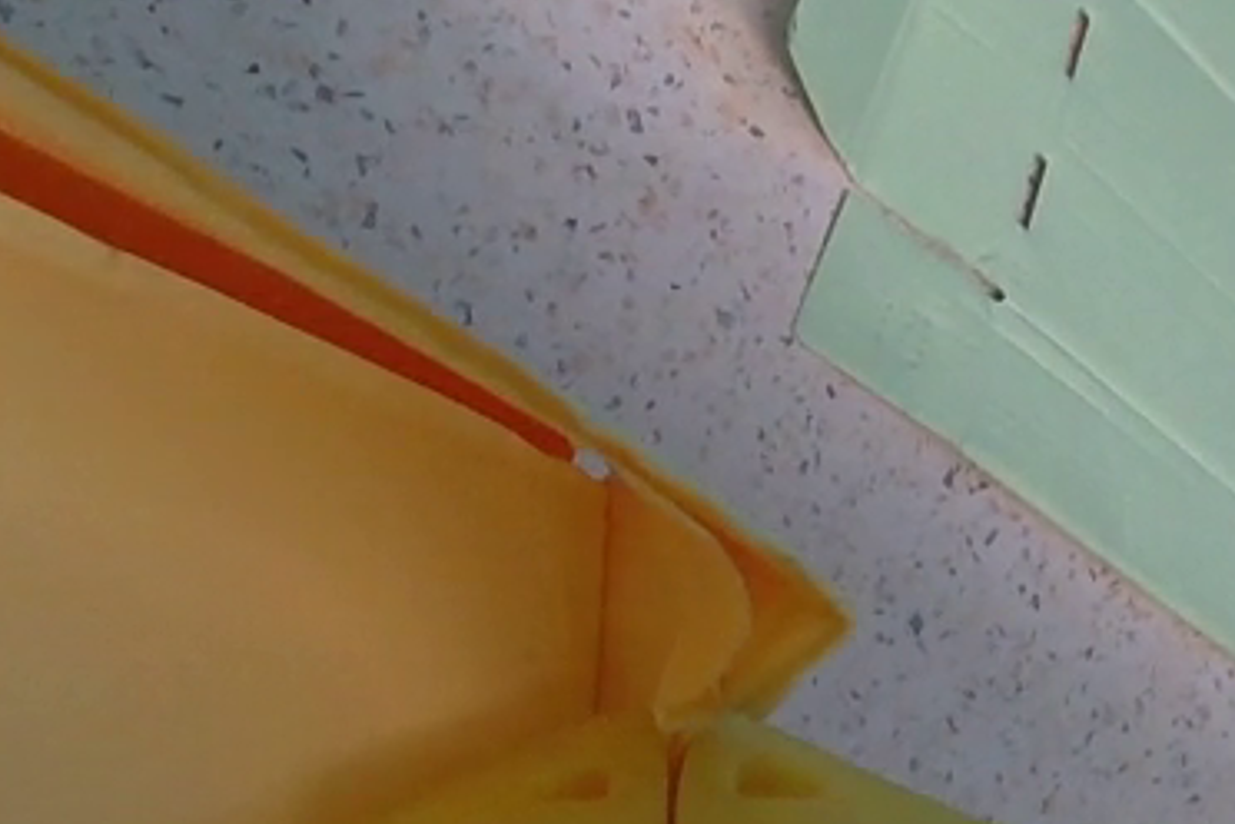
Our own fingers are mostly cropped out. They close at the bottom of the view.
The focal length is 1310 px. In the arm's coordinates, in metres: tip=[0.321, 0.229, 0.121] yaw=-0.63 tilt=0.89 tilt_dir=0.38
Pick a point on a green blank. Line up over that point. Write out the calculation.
Green blank: pixel (1176, 161)
Where the gripper would land: (239, 719)
Gap right in the image ≈ 0.223 m
Gap up in the image ≈ 0.127 m
Image right, in the arm's axes = (cos(yaw), sin(yaw)) = (cos(-0.63), sin(-0.63)) = (0.808, -0.589)
Image up, in the arm's axes = (-sin(yaw), cos(yaw)) = (0.589, 0.808)
Move = gap right · image right + gap up · image up = 0.223 · (0.808, -0.589) + 0.127 · (0.589, 0.808) = (0.255, -0.029) m
New position = tip + move = (0.321, 0.229) + (0.255, -0.029) = (0.576, 0.200) m
Length of the move = √(0.255² + (-0.029)²) = 0.257 m
Lined up to begin with (within 0.02 m)? 0.257 ≥ 0.02, so no
